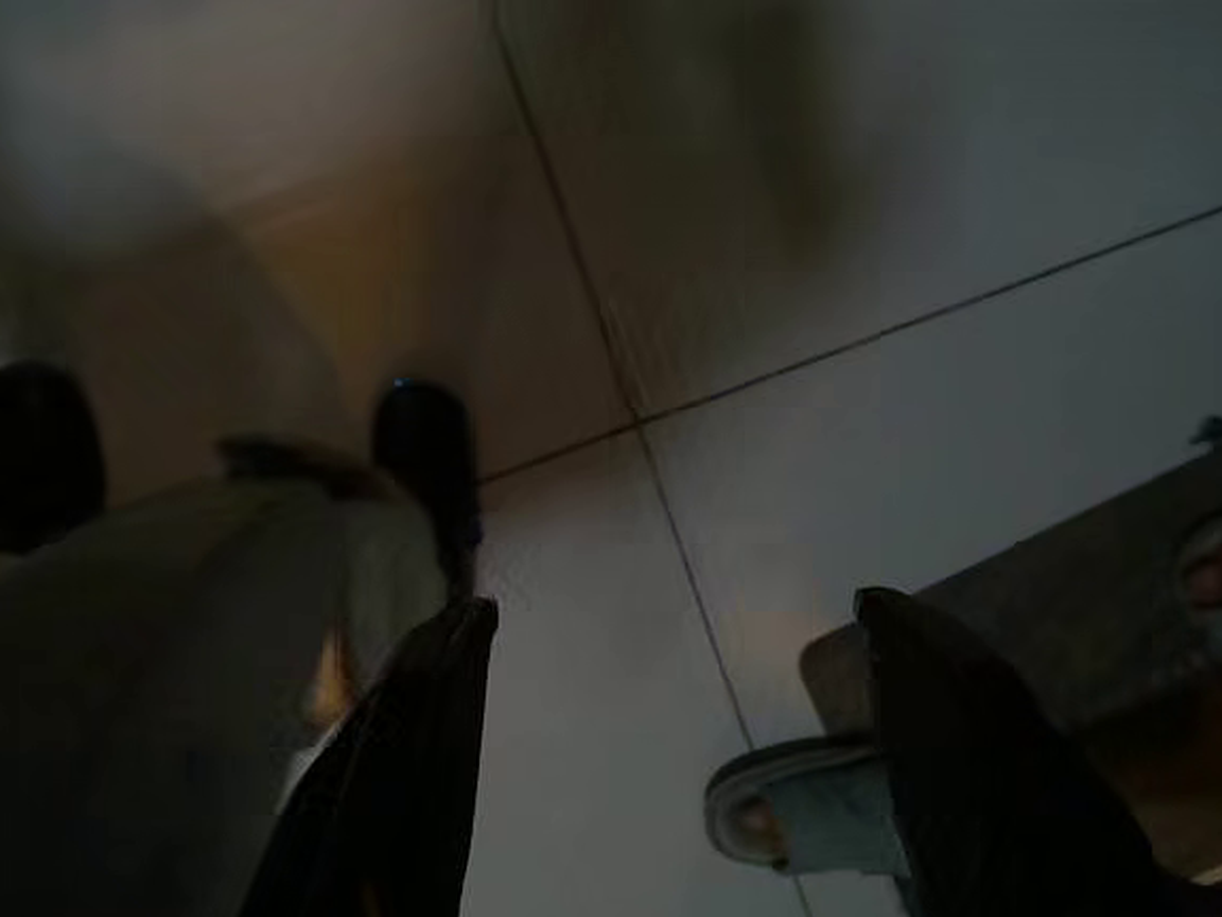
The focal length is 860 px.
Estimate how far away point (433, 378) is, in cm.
60.7
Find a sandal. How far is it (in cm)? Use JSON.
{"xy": [811, 807], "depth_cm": 66.7}
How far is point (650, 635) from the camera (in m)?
0.664
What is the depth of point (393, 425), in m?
0.599
